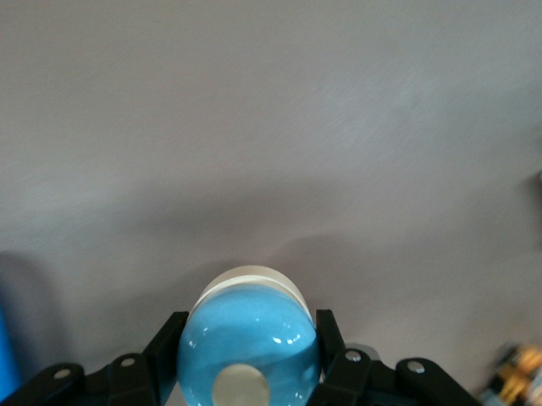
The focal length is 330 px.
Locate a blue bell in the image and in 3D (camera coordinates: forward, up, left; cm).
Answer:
[251, 347], at (11.2, -4.9, 0.8)

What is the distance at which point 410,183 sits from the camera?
189 mm

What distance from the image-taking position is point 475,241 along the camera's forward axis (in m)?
0.191

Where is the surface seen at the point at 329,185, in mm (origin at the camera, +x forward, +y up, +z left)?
(191, 11, -32)

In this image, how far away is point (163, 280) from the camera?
201 millimetres

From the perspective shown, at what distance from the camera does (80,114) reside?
19.2cm

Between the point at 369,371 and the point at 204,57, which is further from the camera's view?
the point at 204,57

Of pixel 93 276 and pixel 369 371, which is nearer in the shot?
pixel 369 371

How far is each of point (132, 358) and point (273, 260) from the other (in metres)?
0.100

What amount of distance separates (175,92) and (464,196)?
0.582 feet

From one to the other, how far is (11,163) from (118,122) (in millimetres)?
72

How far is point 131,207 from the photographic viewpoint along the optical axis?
0.645 ft

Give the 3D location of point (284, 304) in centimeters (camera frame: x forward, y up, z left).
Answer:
(12.3, -3.8, -0.4)

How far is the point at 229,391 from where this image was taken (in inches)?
4.25

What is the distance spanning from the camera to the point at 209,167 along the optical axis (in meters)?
0.192

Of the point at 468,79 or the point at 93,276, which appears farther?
the point at 93,276

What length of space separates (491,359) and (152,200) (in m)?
0.227

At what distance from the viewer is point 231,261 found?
0.198 meters
